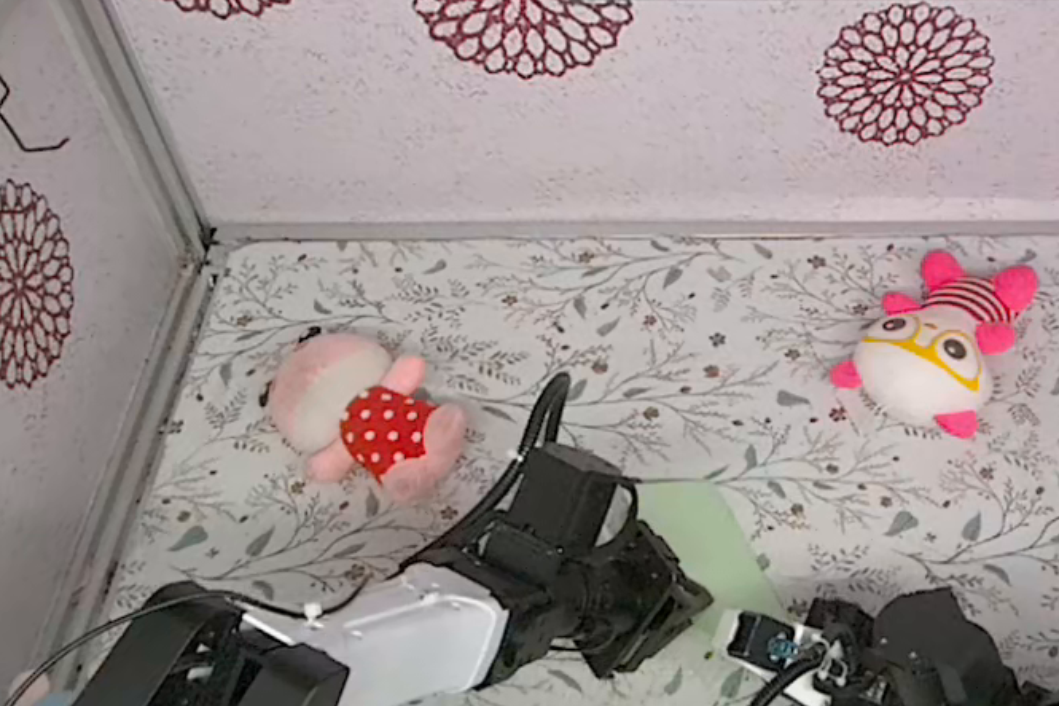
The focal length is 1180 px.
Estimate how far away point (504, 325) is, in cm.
115.9
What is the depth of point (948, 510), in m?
1.029
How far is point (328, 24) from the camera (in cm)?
109.1
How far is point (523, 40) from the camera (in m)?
1.117
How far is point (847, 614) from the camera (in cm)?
81.6
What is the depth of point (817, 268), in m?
1.212
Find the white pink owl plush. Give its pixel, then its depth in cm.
(927, 360), 103.2 cm
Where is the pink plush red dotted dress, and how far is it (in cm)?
(347, 407), 101.2 cm
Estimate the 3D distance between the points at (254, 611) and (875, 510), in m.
0.612
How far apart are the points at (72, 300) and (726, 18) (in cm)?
64.4
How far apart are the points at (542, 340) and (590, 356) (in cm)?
5.3
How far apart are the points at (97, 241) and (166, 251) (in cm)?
14.0
